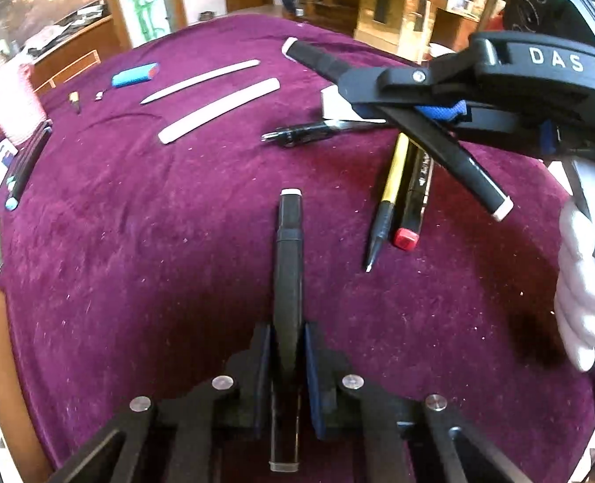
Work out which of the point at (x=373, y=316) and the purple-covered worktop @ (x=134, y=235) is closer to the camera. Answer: The point at (x=373, y=316) is the nearer one.
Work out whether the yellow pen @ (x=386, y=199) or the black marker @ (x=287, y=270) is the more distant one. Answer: The yellow pen is further.
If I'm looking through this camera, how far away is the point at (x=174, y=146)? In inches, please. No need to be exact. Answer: Depth: 8 in.
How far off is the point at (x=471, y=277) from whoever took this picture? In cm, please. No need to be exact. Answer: The point at (x=471, y=277) sits about 14 cm away.
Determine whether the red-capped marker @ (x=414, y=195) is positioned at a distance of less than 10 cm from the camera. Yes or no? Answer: no
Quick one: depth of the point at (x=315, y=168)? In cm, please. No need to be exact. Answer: Depth: 19 cm.
